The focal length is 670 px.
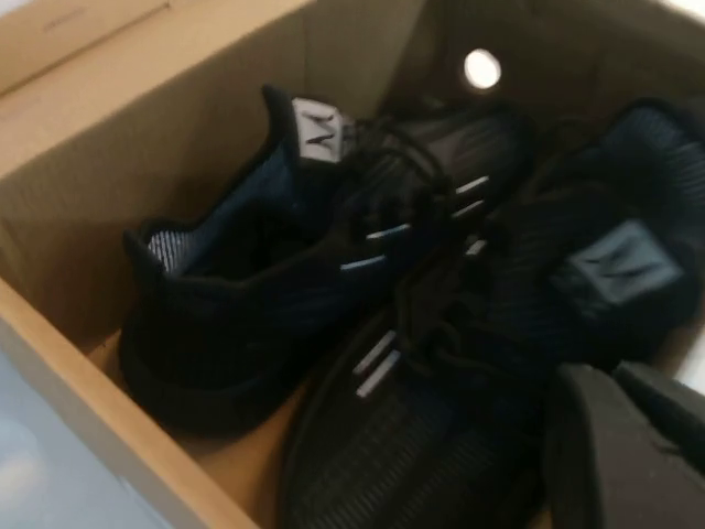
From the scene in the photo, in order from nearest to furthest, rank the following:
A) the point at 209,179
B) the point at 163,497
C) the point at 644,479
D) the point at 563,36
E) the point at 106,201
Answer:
the point at 644,479 < the point at 163,497 < the point at 106,201 < the point at 209,179 < the point at 563,36

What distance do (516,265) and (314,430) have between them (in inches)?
4.16

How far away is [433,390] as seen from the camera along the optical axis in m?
0.267

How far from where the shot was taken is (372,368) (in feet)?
0.919

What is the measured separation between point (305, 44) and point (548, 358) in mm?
187

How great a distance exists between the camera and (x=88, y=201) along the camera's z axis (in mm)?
273

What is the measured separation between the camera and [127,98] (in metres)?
0.267

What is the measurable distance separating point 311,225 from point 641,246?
0.136 m

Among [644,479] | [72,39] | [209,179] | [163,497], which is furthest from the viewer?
[72,39]

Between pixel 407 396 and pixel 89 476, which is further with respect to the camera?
pixel 89 476

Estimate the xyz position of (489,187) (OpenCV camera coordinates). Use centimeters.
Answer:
(7.5, -4.9, 35.6)

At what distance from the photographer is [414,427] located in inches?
10.22

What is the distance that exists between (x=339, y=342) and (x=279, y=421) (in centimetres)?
4.8

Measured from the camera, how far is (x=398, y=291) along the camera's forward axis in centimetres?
30.5

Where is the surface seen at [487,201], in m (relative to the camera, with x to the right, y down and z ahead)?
(0.074, -0.042, 0.355)

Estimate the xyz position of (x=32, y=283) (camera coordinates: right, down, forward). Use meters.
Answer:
(-0.128, 0.002, 0.273)

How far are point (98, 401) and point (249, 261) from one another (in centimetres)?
12.6

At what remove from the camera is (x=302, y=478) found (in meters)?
0.257

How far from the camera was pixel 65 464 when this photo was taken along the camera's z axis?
1.002ft

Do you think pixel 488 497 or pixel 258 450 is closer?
pixel 488 497

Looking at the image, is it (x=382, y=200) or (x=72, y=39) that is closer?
(x=382, y=200)

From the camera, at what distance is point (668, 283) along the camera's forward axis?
0.239 metres

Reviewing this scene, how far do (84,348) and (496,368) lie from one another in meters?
0.197
